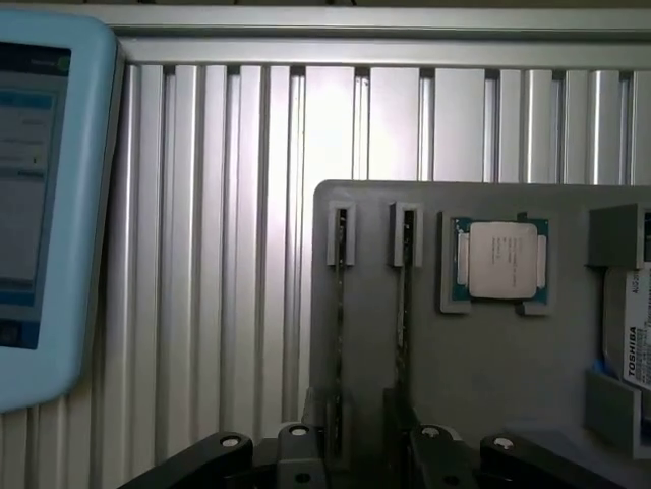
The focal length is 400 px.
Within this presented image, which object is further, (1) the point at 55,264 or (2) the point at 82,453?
(2) the point at 82,453

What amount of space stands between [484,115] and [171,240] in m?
0.208

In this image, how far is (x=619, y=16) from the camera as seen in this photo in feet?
0.785

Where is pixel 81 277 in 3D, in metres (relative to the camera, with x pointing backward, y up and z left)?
(-0.213, -0.015, 0.130)

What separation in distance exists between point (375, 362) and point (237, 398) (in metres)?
0.088

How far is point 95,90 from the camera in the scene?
215 millimetres

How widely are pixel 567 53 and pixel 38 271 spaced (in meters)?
0.331

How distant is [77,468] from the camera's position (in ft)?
0.810

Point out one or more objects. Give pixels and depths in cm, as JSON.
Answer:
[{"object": "slatted metal table", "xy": [224, 254], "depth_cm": 24.8}, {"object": "processor chip", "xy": [500, 260], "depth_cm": 22.1}, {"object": "light-blue tablet", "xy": [46, 204], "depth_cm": 21.5}]

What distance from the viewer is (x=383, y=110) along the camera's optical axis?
0.802 ft

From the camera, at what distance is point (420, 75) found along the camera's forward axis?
247mm

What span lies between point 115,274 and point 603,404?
0.292 meters

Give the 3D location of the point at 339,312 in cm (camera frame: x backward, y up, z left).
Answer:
(-23.2, -3.6, -0.8)

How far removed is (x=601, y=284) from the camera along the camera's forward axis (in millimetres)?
232

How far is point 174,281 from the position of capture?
24.7 cm

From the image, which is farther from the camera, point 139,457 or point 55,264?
point 139,457

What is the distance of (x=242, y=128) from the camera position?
0.810 feet
